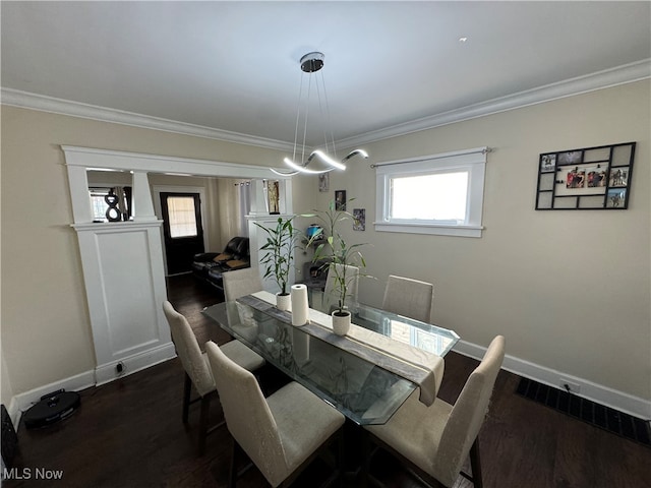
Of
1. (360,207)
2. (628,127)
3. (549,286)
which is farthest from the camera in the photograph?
(360,207)

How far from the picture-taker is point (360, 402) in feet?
4.04

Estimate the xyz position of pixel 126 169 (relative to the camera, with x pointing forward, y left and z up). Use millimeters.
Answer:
(2359, 1861, 700)

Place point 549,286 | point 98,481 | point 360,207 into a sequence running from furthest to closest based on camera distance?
point 360,207 → point 549,286 → point 98,481

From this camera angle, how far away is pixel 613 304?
1913mm

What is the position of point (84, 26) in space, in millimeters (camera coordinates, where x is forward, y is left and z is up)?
(1217, 1161, 1048)

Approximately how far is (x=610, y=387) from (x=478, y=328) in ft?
3.07

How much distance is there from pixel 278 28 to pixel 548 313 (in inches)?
114

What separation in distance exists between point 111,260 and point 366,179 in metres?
2.88

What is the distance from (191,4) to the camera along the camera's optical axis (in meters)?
1.09

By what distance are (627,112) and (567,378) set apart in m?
2.09

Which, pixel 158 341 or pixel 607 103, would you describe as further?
pixel 158 341

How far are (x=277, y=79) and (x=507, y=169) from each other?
2.09 meters

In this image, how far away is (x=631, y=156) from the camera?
1.76 meters

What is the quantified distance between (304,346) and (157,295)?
1882 millimetres

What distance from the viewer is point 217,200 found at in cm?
667

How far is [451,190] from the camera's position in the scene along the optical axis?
267cm

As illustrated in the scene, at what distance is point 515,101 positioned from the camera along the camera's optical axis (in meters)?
2.12

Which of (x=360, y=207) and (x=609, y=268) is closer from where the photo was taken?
(x=609, y=268)

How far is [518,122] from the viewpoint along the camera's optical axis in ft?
7.14

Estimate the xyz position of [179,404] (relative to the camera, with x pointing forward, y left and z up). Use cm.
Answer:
(210, 122, -134)

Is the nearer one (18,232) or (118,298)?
(18,232)

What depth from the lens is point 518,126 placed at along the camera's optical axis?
2.18 m
